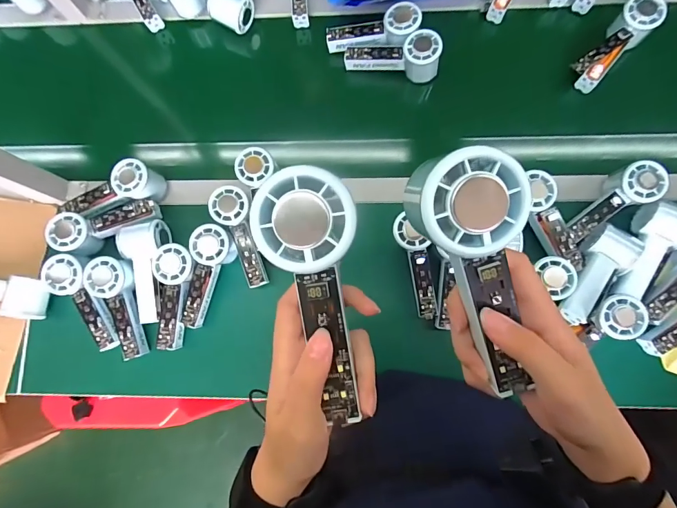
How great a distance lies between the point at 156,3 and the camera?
2.177 ft

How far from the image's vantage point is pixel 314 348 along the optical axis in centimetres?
21.7

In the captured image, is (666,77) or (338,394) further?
(666,77)

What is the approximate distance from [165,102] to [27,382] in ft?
2.28

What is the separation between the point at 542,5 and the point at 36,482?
178.0 centimetres

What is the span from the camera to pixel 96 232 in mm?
569

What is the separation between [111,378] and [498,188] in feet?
1.95

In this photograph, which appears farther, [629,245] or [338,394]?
[629,245]

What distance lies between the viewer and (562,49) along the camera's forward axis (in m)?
0.69

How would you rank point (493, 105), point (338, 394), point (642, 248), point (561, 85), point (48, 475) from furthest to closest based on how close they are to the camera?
point (48, 475), point (493, 105), point (561, 85), point (642, 248), point (338, 394)

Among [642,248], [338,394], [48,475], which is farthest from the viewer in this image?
[48,475]

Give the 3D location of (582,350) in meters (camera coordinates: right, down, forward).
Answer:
(0.142, 0.056, 0.222)

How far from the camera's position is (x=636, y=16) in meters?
0.56

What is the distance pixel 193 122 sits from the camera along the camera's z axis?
3.440 ft

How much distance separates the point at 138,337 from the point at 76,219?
195mm

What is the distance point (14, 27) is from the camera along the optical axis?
2.503 ft

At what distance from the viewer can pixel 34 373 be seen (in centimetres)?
58.4

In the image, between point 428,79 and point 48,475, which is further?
point 48,475

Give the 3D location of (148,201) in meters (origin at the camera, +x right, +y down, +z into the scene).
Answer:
(-0.289, -0.080, 0.581)

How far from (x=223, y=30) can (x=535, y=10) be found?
55.2 centimetres

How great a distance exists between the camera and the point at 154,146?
1.05 metres

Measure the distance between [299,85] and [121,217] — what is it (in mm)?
757

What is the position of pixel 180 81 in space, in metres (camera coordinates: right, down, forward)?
(-0.406, -0.442, 0.984)
